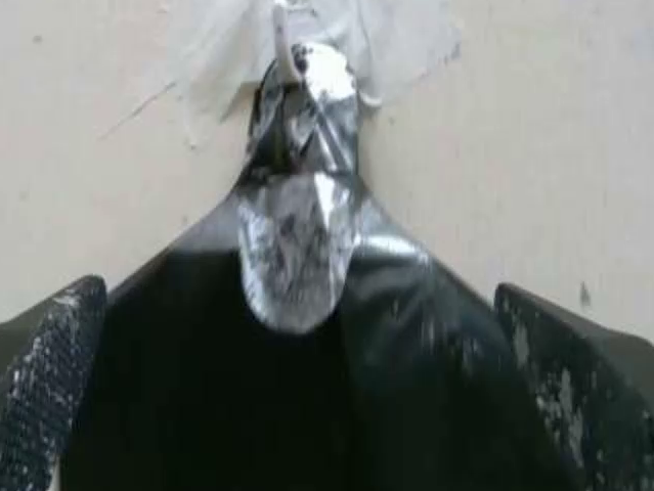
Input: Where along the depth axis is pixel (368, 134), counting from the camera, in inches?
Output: 10.2
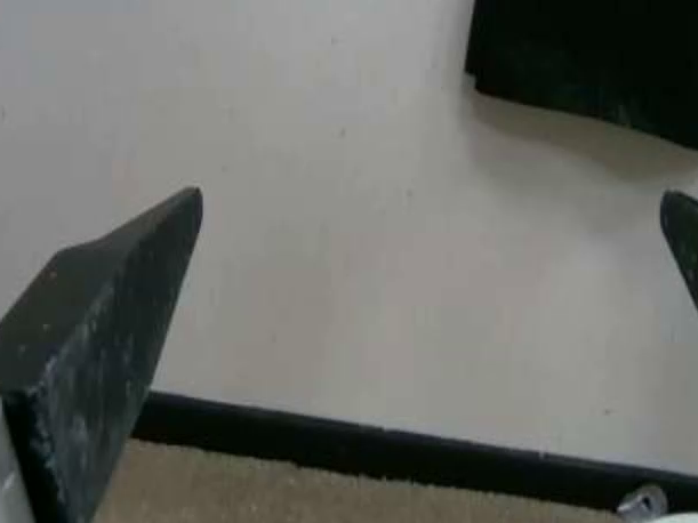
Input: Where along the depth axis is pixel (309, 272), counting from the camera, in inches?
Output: 23.7
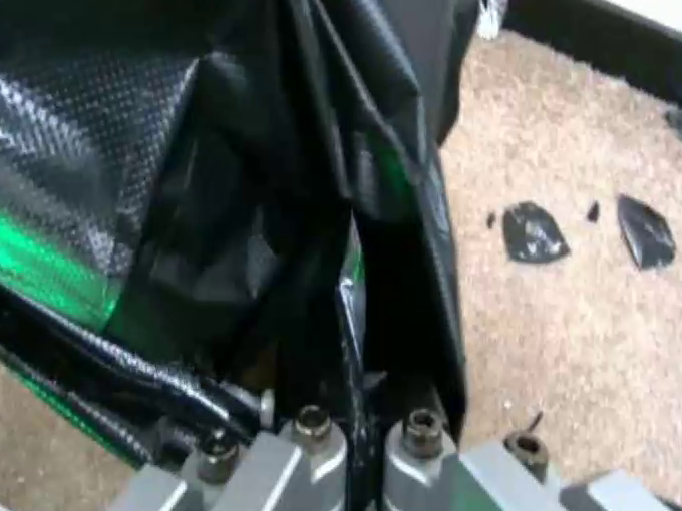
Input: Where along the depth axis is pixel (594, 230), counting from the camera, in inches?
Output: 18.1
